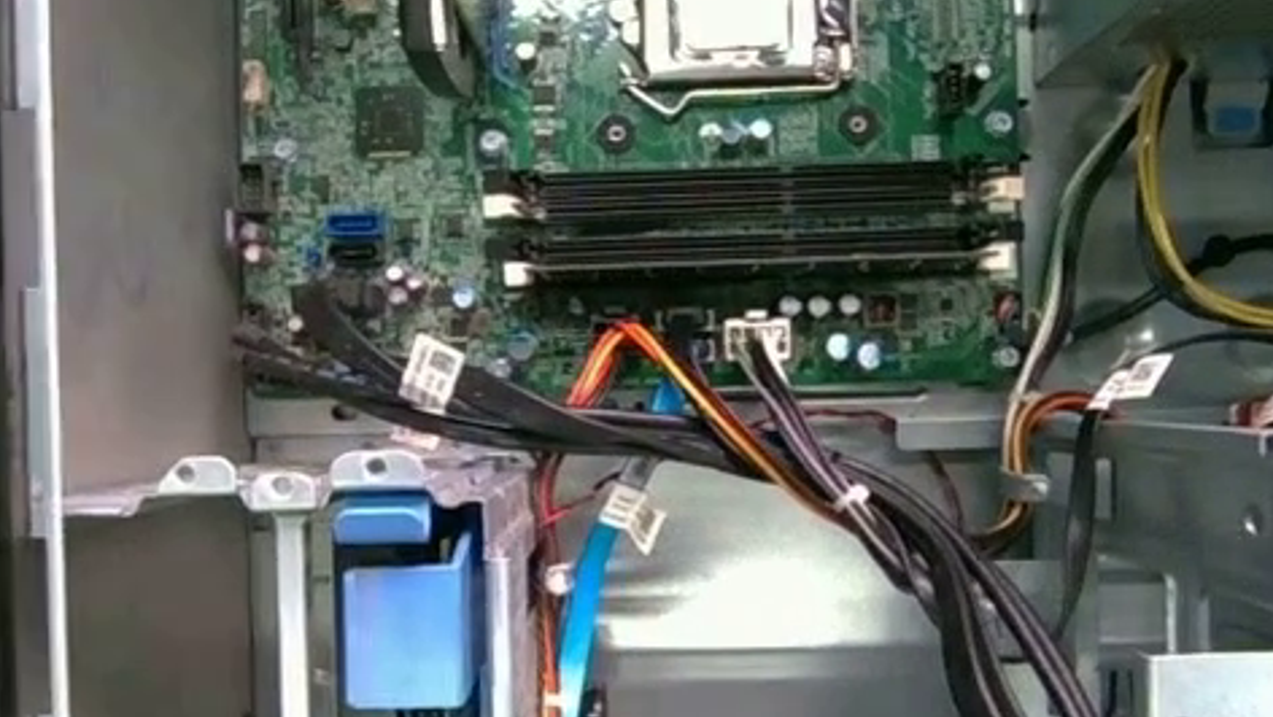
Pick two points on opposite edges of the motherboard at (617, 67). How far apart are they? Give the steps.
True span ≈ 24.0 cm
Endpoints: (244, 67), (1015, 67)
Apparent span = 1015 - 244 = 771 px
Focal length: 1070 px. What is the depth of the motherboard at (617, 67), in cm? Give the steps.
Distance = focal length × true span / apparent span = 1070 × 24.0 / 771 = 33.3 cm
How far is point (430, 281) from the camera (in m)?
0.33
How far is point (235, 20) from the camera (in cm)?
34.0
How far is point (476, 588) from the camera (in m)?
0.21
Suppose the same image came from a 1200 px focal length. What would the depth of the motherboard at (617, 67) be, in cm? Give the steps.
Distance = focal length × true span / apparent span = 1200 × 24.0 / 771 = 37.4 cm
